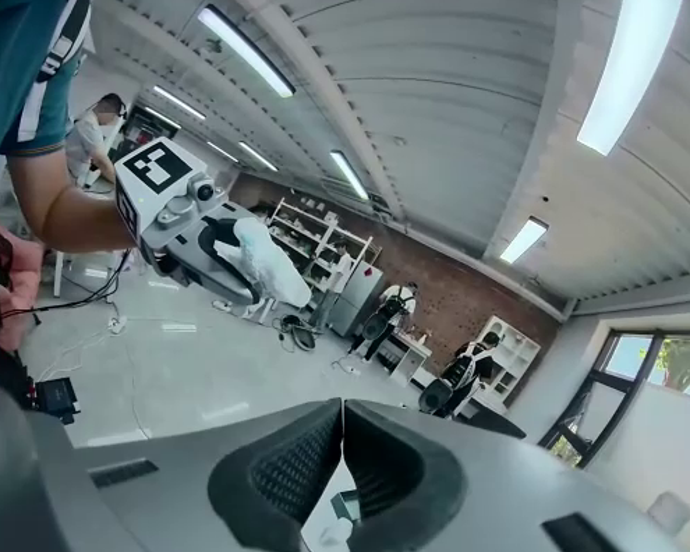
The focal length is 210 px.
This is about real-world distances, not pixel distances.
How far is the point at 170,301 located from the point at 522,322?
5.775 meters

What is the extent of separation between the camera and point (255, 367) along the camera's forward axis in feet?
6.687

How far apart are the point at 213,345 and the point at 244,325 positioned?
2.402 ft

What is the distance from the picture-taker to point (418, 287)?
171.47 inches

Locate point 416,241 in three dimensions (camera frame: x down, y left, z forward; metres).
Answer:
(-0.775, -1.584, 4.578)

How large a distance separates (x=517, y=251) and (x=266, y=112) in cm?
474.0

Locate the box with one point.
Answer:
(346, 505)

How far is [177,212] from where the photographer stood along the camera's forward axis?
165 mm

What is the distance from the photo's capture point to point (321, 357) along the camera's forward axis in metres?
3.050

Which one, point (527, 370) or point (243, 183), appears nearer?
point (527, 370)

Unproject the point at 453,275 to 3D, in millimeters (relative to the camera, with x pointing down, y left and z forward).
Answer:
(-39, -2254, 4107)

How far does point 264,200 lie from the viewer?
6.323 m

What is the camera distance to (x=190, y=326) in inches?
78.51

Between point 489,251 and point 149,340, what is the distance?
486.6 cm

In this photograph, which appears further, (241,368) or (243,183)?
(243,183)

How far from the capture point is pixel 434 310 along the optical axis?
13.563 feet

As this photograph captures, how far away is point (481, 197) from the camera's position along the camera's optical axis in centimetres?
246.9

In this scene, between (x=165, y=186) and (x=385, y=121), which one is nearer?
(x=165, y=186)
